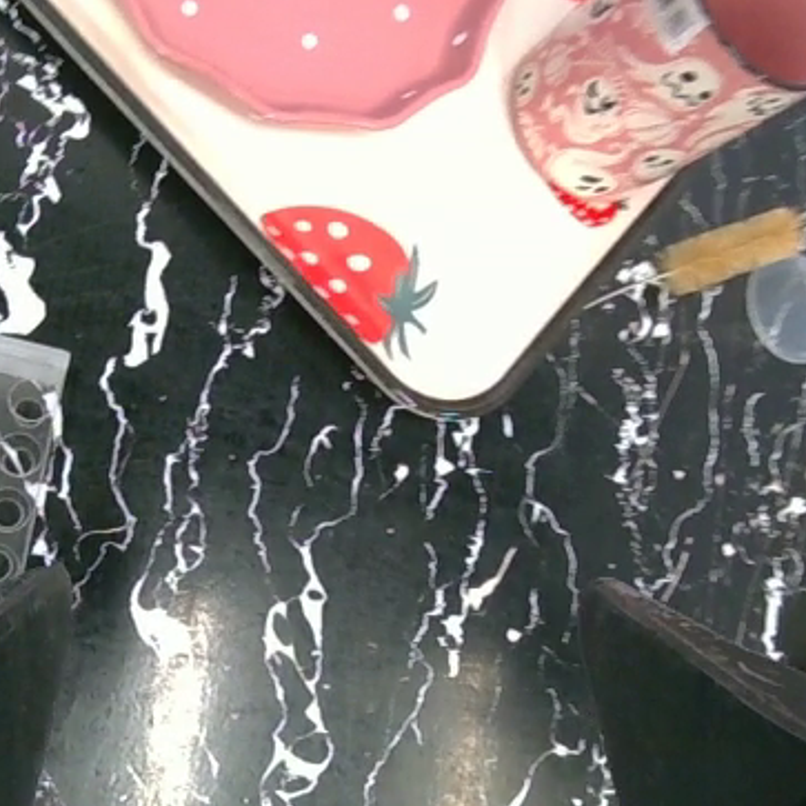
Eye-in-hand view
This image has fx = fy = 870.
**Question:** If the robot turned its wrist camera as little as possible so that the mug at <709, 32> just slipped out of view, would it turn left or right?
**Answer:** left

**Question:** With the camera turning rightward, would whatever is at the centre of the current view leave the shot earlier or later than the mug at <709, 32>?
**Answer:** earlier

